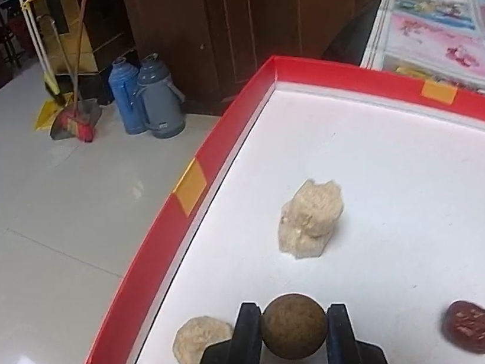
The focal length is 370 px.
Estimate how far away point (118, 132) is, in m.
1.623
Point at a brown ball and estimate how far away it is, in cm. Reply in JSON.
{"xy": [291, 320], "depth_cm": 11.1}
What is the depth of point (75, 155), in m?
1.537
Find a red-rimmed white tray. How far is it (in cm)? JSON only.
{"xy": [430, 163], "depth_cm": 21.7}
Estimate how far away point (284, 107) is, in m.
0.253
